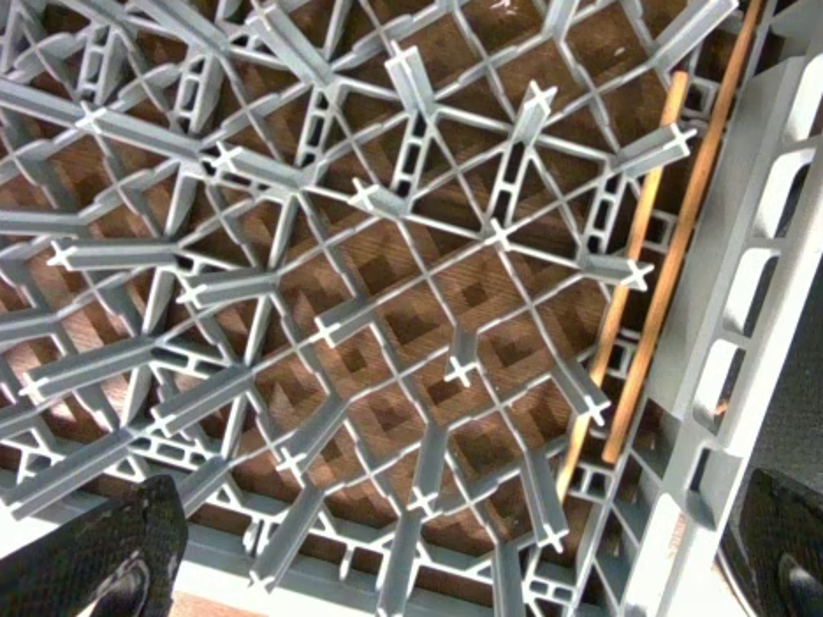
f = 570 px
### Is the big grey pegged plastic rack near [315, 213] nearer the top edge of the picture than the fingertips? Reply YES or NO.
YES

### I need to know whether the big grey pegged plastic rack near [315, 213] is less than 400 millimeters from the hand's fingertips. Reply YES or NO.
YES

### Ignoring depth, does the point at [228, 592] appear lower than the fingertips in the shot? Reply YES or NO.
YES

